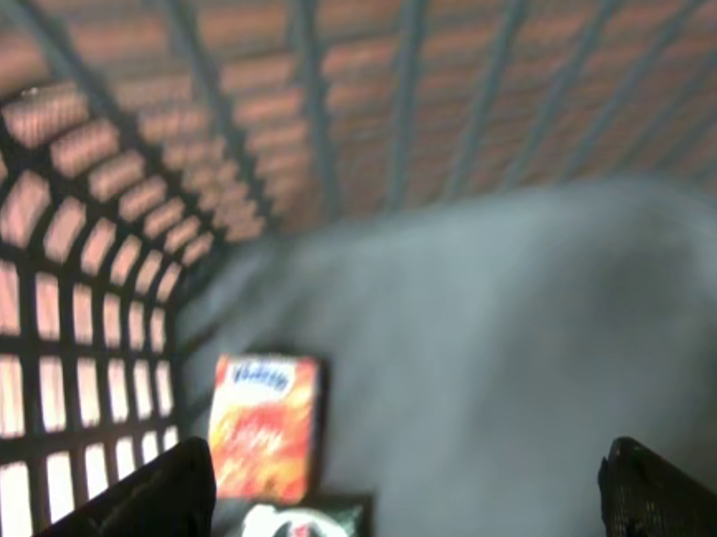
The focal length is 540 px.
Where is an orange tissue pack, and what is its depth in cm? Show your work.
Location: (265, 395)
Endpoints: (257, 500), (268, 355)
Span in pixels = sqrt((268 - 257)**2 + (500 - 355)**2) = 145 px
Real span ~ 7.7 cm
Depth = focal length * real span / span in pixels = 540 * 7.7 / 145 = 28.7 cm
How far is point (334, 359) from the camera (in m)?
0.327
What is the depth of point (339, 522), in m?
0.283
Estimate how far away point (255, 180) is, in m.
0.261
